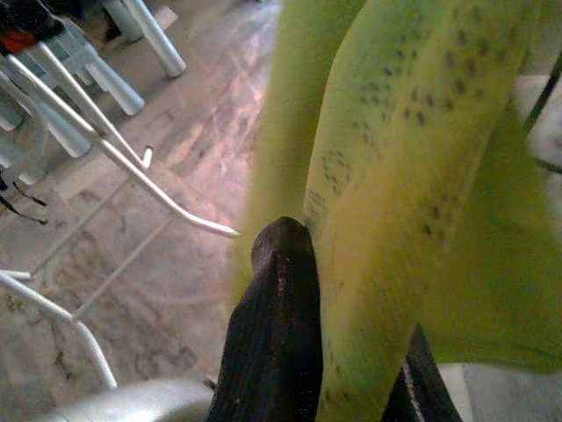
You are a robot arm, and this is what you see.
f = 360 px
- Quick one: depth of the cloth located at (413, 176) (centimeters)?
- Around 6.0 centimeters
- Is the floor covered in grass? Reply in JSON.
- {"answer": "no"}
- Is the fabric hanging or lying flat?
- The fabric is hanging down loosely.
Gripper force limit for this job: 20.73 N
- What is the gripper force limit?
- 20.73 N
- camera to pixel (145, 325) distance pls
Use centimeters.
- Around 87.6 centimeters
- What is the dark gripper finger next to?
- The dark finger is right next to the hanging yellow-green cloth.
